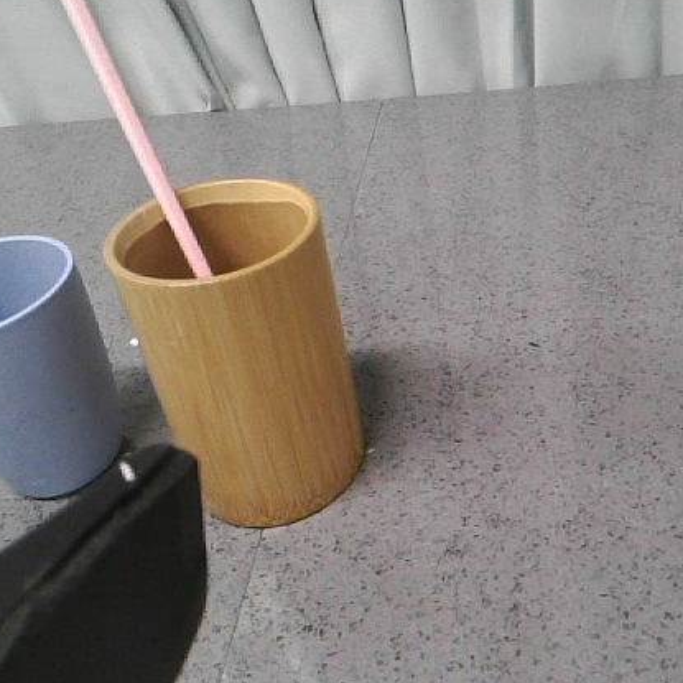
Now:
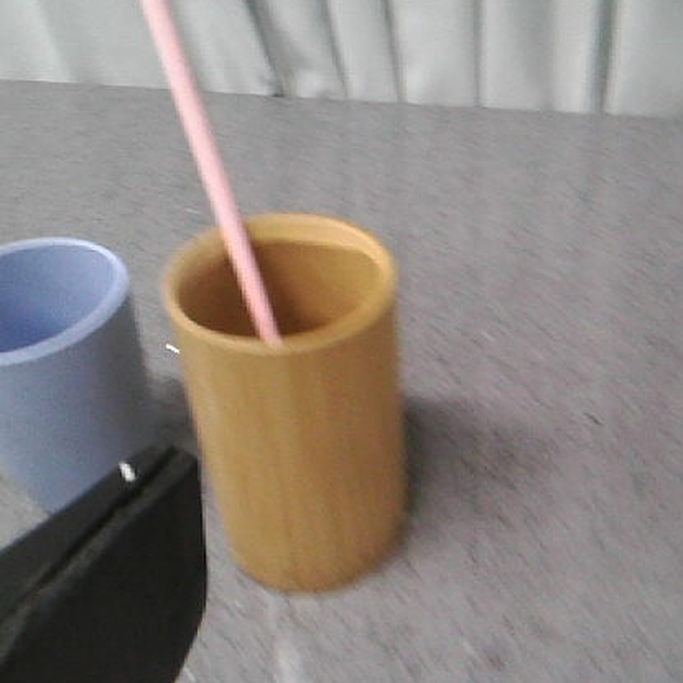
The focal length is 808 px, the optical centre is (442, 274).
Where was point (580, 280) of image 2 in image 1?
[516, 231]
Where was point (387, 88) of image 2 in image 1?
[324, 90]
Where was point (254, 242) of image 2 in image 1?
[186, 206]
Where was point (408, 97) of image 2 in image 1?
[345, 96]
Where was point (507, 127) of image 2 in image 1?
[441, 110]
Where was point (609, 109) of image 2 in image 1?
[537, 82]
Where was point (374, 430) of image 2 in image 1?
[313, 355]
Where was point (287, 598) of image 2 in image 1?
[256, 529]
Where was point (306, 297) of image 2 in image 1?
[242, 252]
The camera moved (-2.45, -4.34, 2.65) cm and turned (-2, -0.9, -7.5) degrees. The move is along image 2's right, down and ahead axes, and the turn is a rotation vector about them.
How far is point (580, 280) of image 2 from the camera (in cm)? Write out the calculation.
Match in image 1: (516, 231)
Lens distortion: small
With the camera's turn undone = (516, 231) rotated by (2, 0.9, 7.5) degrees = (536, 214)
Parallax in y = 214 − 280 = -66 px
Pixels from centre = 214 − 274 = -60 px
Depth = (focal length × move down − pixels from centre × move ahead) ÷ parallax = (808 × (-4.34) − (-60) × 2.65) ÷ (-66) = (-3506.72 − (-159)) ÷ (-66) = -3347.72 ÷ (-66) = 50.7 cm
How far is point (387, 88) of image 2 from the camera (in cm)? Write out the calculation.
Match in image 1: (324, 90)
Lens distortion: small
With the camera's turn undone = (324, 90) rotated by (2, 0.9, 7.5) degrees = (363, 47)
Parallax in y = 47 − 88 = -41 px
Pixels from centre = 47 − 274 = -227 px
Depth = (focal length × move down − pixels from centre × move ahead) ÷ parallax = (808 × (-4.34) − (-227) × 2.65) ÷ (-41) = (-3506.72 − (-601.55)) ÷ (-41) = -2905.17 ÷ (-41) = 70.9 cm
